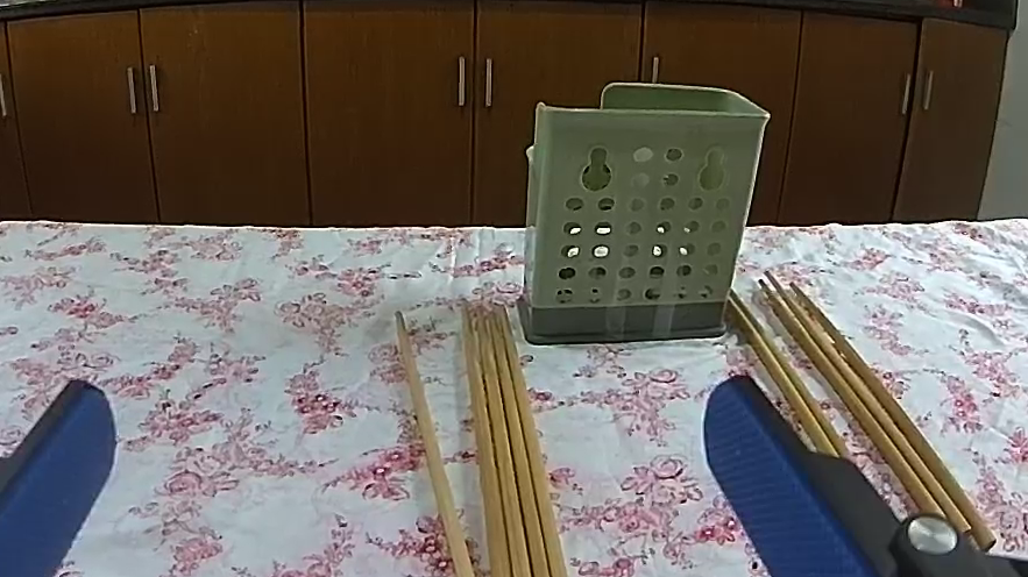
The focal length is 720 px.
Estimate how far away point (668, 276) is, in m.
0.40
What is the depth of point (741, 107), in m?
0.40
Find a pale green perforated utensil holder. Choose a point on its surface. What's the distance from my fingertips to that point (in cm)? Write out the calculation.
Where the fingertips would meet: at (411, 376), depth ~ 13.1 cm
Pale green perforated utensil holder: at (639, 223), depth ~ 39.0 cm
Ahead = object depth - fingertip depth = 39.0 - 13.1 = 25.9 cm
Right of the fingertips ~ 12.9 cm
Down from the fingertips ~ -1.6 cm
Total distance = sqrt(ahead**2 + right**2 + down**2) = sqrt(25.9**2 + 12.9**2 + (-1.6)**2) = 29.0 cm
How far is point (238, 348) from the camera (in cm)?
41.0
